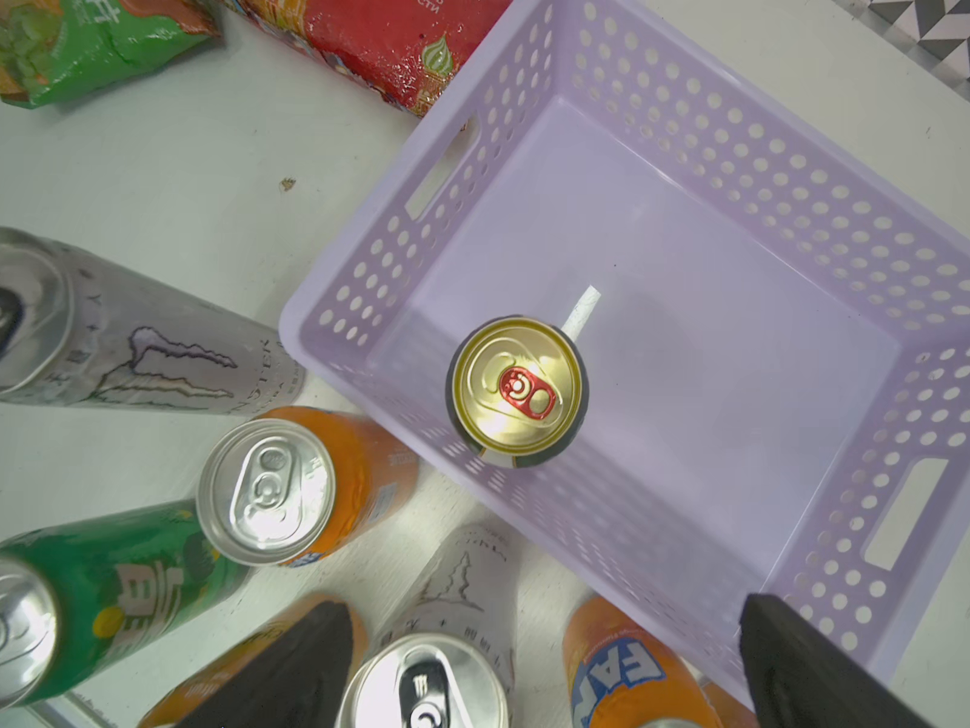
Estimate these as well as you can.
[request] In the wrist cam view, is the basket at [725, 158] up or down from where the gripper points, and by how much in inches? Count up as positive.
[reply] +3.6
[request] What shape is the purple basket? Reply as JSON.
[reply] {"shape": "rectangular"}
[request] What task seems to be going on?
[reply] The gripper seems to be moving drink cans into or out of a basket.
[request] The gripper should point straight at the gold-topped can at [516, 391]. How far must it move in each in-plane direction in inches? Count right and up as positive.
[reply] [-0.1, +0.2]
[request] What's the depth to the gold-topped can at [516, 391] in inches?
[reply] 6.9
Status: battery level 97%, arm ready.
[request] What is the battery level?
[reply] The battery level is 97%.
[request] State the lateral offset of the basket at [725, 158] with respect to the gripper tips. (in inches) Count right as positive.
[reply] +5.0
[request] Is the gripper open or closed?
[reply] The gripper is open.
